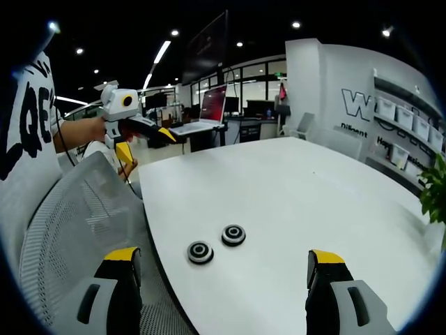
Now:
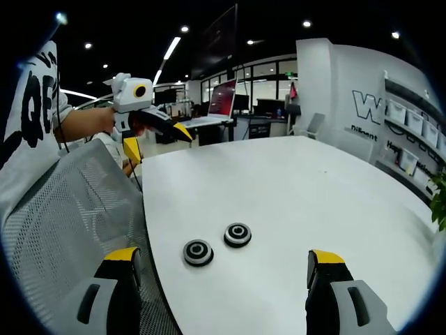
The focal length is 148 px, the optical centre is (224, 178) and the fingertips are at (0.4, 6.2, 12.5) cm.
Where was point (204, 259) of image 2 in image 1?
[206, 258]
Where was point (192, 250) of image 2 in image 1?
[195, 250]
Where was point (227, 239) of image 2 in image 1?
[224, 239]
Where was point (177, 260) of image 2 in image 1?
[181, 259]
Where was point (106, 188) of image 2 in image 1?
[105, 195]
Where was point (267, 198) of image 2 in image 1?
[258, 201]
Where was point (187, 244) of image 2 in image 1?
[191, 245]
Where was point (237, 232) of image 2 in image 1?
[233, 232]
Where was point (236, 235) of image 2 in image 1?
[232, 235]
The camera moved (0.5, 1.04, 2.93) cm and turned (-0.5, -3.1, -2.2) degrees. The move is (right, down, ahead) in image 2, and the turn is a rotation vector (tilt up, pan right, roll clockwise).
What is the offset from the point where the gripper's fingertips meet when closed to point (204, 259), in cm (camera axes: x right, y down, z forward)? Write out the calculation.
In image 1: (206, 258)
Lens distortion: too large to triangulate
Depth ≈ 17.9 cm
Right of the camera ≈ -2.7 cm
Down from the camera ≈ 11.1 cm
From the fingertips = (right, down, depth) - fingertips = (-2.7, 11.1, 17.9) - (0.4, 6.2, 12.5) = (-3.1, 4.9, 5.4) cm
Between the fingers? no
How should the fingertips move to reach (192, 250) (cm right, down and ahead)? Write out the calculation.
In image 1: (195, 250)
Lens distortion: small
With the camera's turn undone = (195, 250) rotated by (0.5, 3.1, 2.2) degrees = (201, 247)
Parallax in x = 201 - 192 = 9 px, too small to triangulate
Depth ≈ 19.0 cm
Right of the camera ≈ -4.6 cm
Down from the camera ≈ 10.3 cm
From the fingertips = (right, down, depth) - fingertips = (-4.6, 10.3, 19.0) - (0.4, 6.2, 12.5) = (-5.0, 4.1, 6.5) cm
Between the fingers? no
